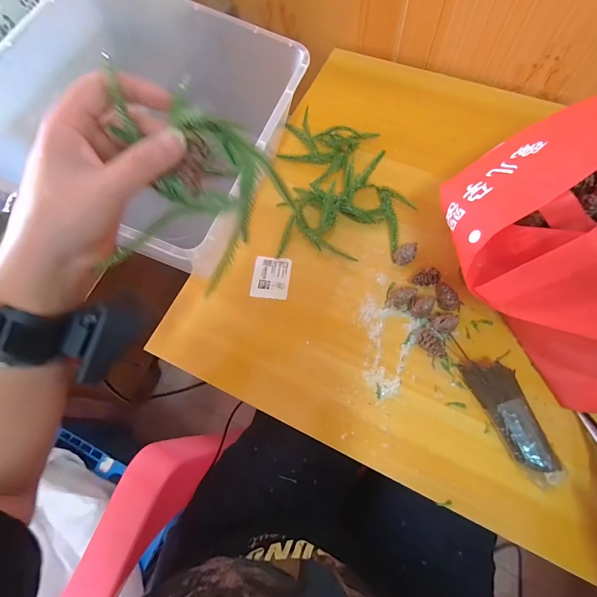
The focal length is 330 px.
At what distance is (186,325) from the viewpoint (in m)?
0.409

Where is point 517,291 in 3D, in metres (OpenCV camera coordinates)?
(0.190, -0.006, 0.286)

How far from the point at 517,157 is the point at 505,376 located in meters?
0.223

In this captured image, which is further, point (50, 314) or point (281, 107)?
point (281, 107)

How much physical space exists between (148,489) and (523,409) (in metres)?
0.405

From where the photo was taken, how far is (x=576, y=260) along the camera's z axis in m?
0.248

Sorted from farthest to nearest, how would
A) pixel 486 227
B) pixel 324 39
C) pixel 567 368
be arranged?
pixel 324 39 → pixel 567 368 → pixel 486 227

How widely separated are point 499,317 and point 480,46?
16.34 inches

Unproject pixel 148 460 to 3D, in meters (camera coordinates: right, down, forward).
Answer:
(-0.168, 0.182, 0.368)

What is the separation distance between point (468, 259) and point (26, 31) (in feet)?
1.737

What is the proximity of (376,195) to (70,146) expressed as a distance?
0.370 m

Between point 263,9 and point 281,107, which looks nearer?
point 281,107

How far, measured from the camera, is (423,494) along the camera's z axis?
339 millimetres

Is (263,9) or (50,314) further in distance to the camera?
(263,9)

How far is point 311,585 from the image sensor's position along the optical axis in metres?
0.216

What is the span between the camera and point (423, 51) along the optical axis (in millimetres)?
534

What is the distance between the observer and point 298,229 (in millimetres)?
449

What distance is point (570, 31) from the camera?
17.26 inches

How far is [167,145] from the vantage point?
0.186 meters

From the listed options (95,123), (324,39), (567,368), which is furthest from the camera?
(324,39)

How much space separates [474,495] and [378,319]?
0.206m

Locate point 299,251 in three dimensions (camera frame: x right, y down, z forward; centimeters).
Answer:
(0.2, -6.4, 44.3)

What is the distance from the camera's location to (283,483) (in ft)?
1.270
